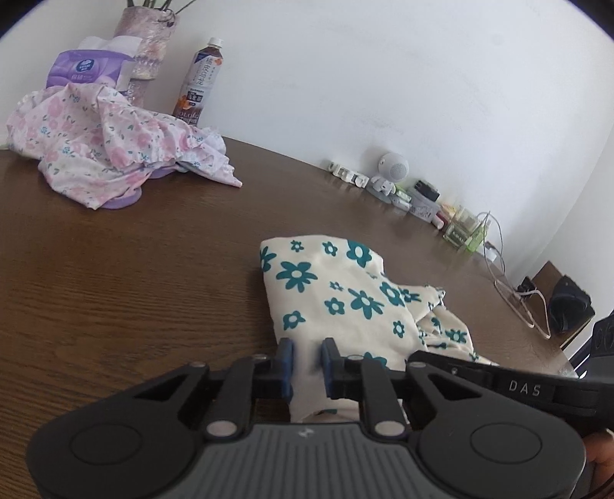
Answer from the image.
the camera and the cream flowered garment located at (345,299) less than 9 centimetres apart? No
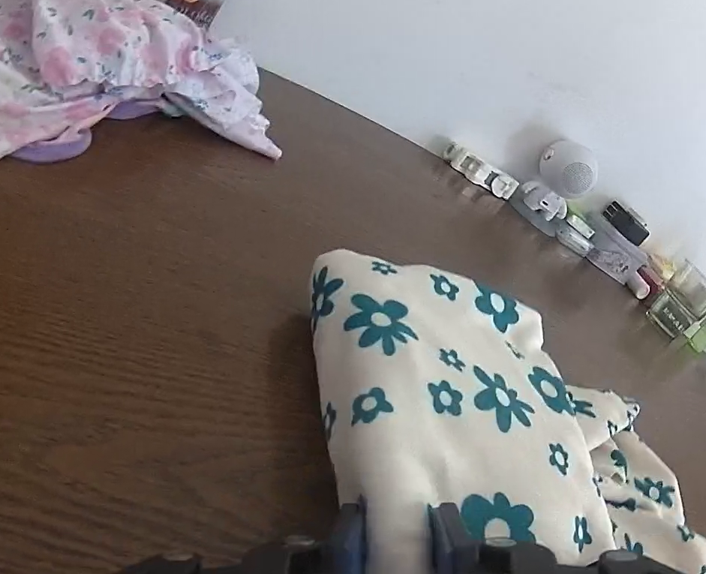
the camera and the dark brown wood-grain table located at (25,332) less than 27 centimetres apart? Yes
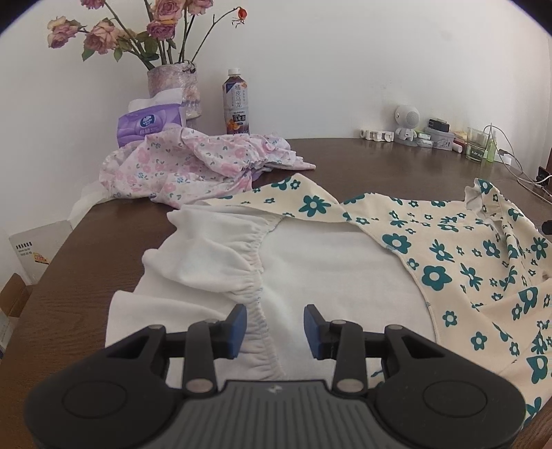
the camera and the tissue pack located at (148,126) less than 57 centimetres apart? Yes
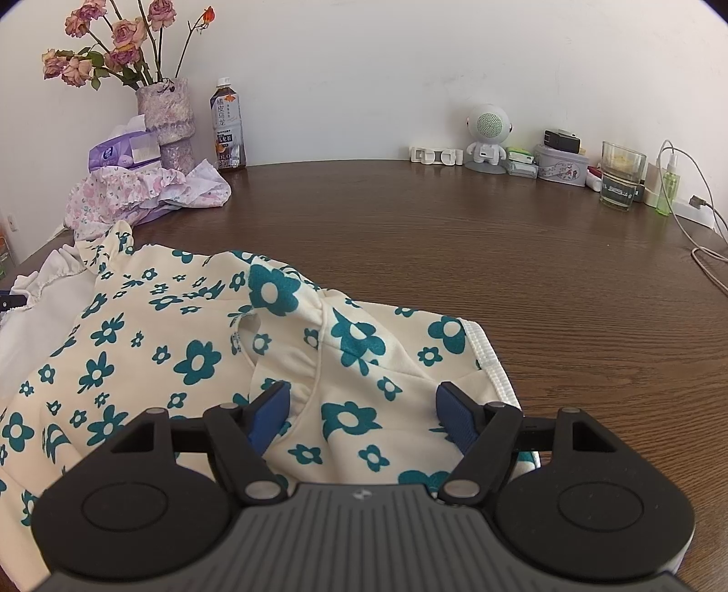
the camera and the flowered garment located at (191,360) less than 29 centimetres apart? Yes
